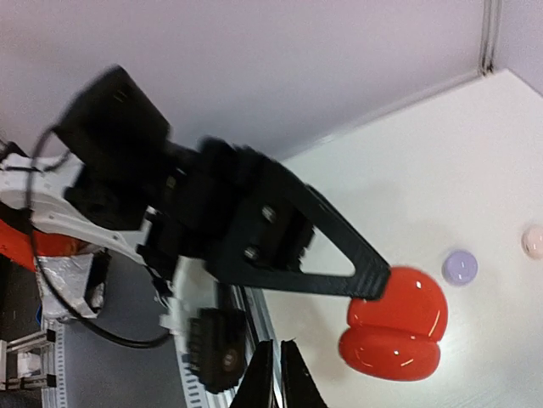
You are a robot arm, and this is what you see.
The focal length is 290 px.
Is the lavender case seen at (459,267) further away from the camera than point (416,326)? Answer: Yep
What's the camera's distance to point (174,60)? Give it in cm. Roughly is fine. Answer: 40 centimetres
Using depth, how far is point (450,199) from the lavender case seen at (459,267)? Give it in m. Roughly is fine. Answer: 0.12 metres
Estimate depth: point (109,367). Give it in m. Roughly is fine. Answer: 0.43 metres
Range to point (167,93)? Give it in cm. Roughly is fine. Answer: 44 centimetres
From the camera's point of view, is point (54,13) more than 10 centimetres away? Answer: Yep
